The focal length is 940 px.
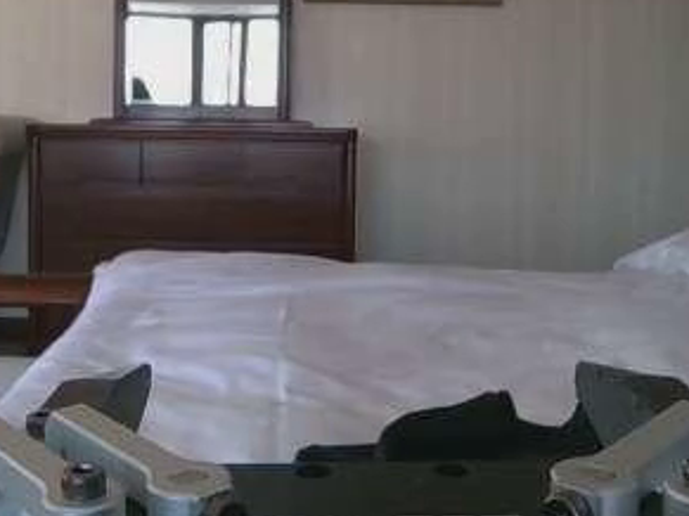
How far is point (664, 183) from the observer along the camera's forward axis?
3866 mm

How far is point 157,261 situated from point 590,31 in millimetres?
2619

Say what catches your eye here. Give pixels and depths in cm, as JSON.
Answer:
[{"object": "clothes", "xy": [465, 422], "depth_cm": 63.6}]

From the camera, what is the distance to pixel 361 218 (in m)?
3.794

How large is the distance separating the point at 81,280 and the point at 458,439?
4.400 feet

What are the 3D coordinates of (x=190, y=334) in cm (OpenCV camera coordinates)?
(-19.3, 9.4, 117.0)

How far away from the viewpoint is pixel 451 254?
12.607 feet

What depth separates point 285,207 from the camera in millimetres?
3278

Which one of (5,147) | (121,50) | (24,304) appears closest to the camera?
(24,304)

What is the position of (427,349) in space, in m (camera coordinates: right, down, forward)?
(0.097, 0.106, 1.130)

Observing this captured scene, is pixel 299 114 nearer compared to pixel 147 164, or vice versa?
pixel 147 164

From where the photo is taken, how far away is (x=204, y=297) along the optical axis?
1.409 meters

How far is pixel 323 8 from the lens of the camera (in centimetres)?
365.9

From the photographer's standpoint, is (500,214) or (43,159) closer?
(43,159)

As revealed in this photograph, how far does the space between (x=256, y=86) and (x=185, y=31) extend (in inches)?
13.86

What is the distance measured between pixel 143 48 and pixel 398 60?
3.343ft

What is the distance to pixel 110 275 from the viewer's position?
1646 millimetres

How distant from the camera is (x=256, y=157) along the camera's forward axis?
3.248 metres
